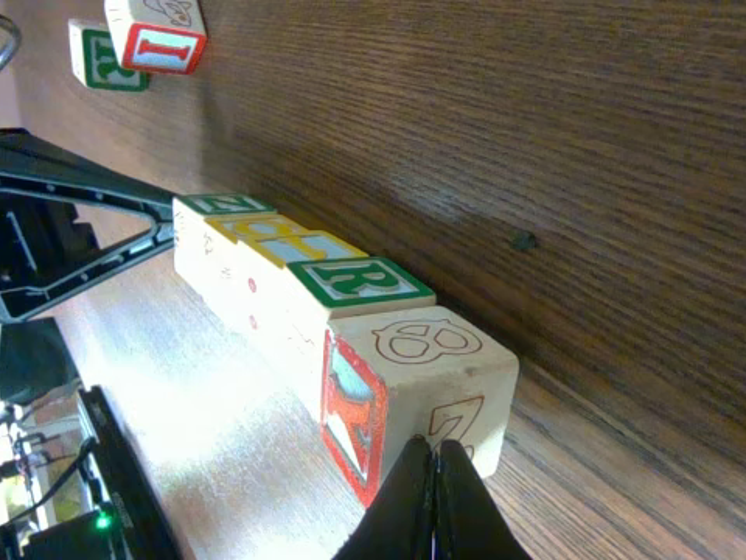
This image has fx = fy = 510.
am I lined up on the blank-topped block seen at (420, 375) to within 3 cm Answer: yes
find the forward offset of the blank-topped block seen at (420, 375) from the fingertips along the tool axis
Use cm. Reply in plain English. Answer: Around 0.6 cm to go.
